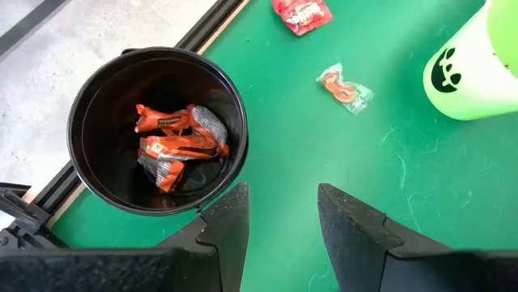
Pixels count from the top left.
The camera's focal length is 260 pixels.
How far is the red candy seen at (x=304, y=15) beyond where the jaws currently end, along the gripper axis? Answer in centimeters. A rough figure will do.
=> 32 cm
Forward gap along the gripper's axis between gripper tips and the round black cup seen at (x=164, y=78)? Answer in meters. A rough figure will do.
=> 0.18 m
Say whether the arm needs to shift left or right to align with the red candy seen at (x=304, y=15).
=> right
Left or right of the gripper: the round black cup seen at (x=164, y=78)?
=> left
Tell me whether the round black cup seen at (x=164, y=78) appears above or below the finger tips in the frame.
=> above
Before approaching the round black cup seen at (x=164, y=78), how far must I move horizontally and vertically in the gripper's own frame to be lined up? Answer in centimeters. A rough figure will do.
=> left by 11 cm; up by 3 cm
